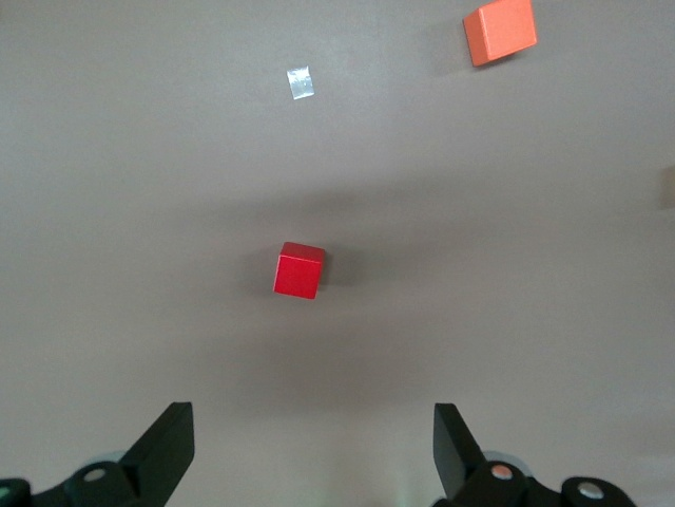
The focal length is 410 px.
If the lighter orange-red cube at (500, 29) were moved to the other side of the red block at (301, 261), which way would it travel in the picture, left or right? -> left
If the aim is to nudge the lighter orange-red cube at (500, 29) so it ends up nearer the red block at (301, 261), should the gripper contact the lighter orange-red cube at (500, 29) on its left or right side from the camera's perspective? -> right
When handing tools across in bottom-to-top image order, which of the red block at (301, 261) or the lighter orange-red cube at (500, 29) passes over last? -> the lighter orange-red cube
